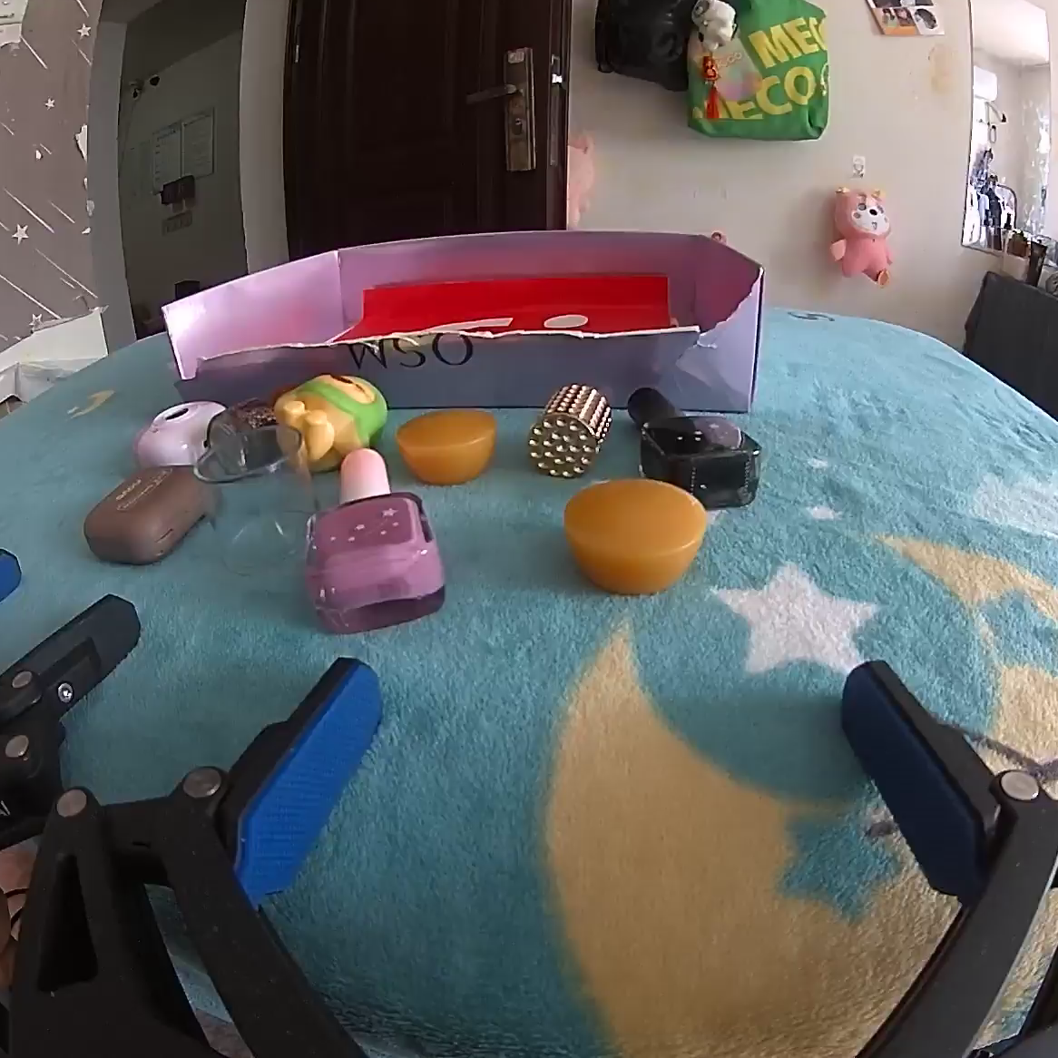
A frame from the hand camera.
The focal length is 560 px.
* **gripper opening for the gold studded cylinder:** 2.3 cm
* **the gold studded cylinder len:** 3.5 cm
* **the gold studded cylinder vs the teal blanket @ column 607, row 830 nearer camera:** the teal blanket
